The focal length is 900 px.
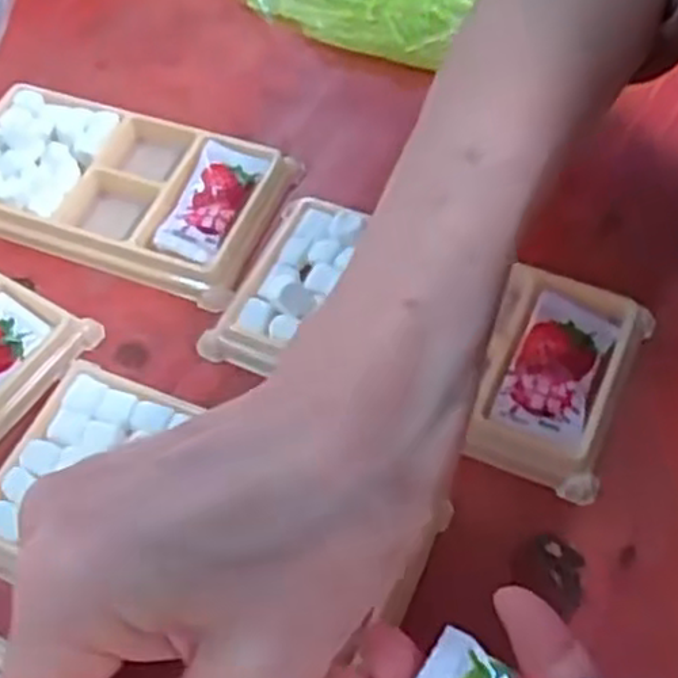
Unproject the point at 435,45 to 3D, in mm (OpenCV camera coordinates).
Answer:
(41, -126, 399)

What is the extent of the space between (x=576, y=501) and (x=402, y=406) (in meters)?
0.120

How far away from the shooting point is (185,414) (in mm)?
287

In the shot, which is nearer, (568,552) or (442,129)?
(442,129)

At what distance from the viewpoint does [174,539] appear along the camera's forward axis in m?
0.168

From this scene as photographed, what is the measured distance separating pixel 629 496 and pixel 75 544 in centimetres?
18.4

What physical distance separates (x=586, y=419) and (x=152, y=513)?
16.8cm

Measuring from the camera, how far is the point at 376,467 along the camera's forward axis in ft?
0.588

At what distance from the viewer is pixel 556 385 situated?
0.296 m

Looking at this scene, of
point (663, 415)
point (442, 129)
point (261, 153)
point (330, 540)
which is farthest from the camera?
point (261, 153)

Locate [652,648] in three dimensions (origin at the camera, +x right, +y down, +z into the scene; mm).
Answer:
(87, 87, 257)

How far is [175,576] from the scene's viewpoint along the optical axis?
0.543ft

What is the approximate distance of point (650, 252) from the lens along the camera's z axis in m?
0.346

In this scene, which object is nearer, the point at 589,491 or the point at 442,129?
the point at 442,129

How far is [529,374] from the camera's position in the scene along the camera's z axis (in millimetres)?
297

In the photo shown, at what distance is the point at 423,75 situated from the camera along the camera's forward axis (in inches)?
15.97

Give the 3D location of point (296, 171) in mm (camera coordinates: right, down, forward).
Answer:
(-18, -68, 370)

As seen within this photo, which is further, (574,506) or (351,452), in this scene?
(574,506)

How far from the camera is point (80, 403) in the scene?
28.7cm

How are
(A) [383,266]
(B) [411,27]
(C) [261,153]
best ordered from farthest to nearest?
(B) [411,27] → (C) [261,153] → (A) [383,266]

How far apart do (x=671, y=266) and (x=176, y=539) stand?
241 millimetres

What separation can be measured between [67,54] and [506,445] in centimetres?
27.3

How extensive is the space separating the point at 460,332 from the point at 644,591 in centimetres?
12.0
